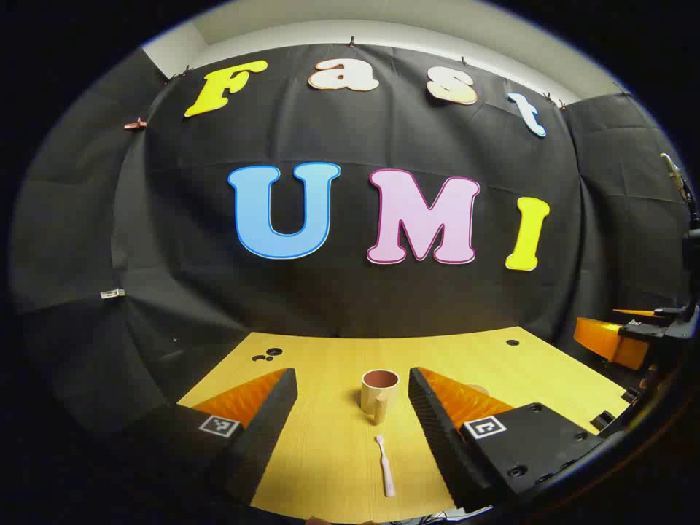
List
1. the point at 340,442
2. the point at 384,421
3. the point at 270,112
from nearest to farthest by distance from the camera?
the point at 340,442
the point at 384,421
the point at 270,112

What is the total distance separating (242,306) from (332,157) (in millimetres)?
610

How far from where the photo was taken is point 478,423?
64 mm

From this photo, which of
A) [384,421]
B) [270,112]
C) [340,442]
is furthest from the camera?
[270,112]

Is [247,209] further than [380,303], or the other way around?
[380,303]

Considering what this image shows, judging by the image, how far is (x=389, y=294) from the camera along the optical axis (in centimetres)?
71.5

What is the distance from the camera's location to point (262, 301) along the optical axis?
720 millimetres

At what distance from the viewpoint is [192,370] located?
604 mm

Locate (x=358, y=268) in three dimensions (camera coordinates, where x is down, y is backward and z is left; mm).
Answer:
(21, -694, -25)

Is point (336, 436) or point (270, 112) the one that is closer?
point (336, 436)

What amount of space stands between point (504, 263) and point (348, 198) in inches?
22.89

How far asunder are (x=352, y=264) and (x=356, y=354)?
315 mm

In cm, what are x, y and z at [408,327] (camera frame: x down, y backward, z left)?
(25.0, -74.4, -19.8)

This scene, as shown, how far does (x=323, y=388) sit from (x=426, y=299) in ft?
1.45

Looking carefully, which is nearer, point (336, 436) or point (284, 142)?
point (336, 436)

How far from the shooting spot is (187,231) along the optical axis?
63.9 centimetres

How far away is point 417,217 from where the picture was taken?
0.65 m

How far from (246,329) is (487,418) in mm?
839

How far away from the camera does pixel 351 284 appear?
70.9 cm

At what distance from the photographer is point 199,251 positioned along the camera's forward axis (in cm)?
65.9

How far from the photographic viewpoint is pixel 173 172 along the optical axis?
0.59 m

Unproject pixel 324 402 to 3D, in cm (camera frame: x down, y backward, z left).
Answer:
(36.1, -44.3, 5.9)

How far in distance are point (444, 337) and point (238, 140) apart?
1031mm
